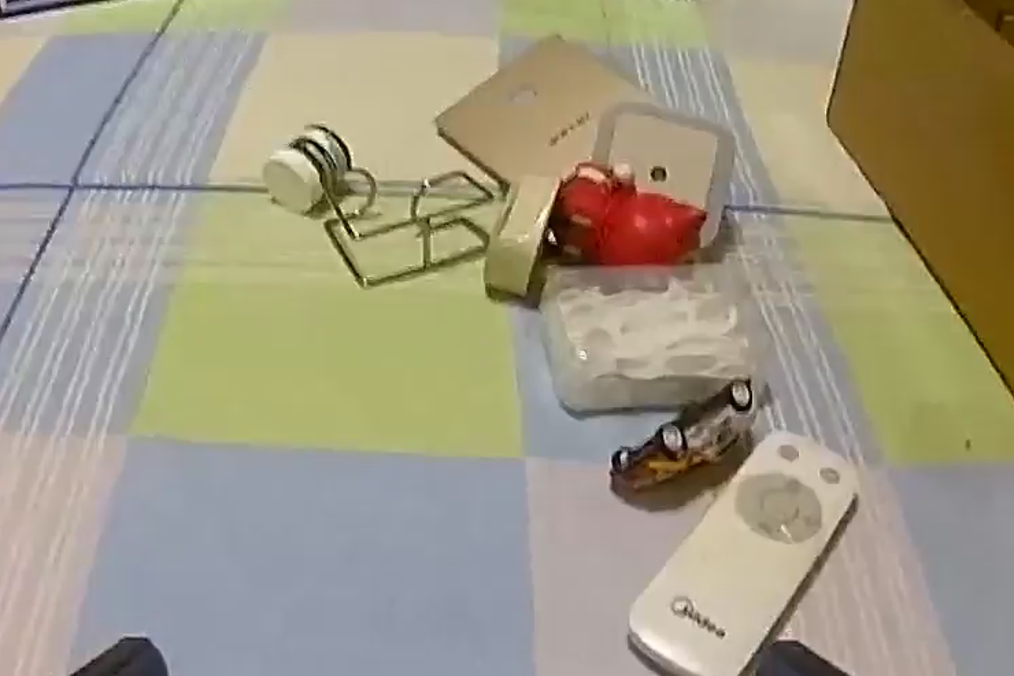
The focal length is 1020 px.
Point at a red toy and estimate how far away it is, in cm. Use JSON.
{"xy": [600, 218], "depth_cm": 42.1}
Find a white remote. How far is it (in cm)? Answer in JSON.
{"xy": [737, 572], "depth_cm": 32.1}
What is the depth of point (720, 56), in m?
0.609
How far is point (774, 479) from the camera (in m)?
0.348
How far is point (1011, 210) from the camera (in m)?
0.388
